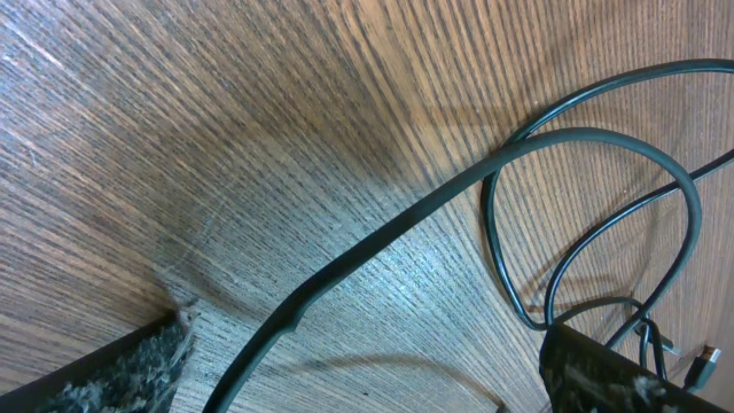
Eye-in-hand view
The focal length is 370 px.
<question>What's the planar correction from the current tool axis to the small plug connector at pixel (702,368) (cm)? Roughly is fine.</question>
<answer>Shift 29 centimetres right and 19 centimetres down.</answer>
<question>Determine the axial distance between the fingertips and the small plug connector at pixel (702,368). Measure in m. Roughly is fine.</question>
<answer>Roughly 0.15 metres ahead of the tips.</answer>
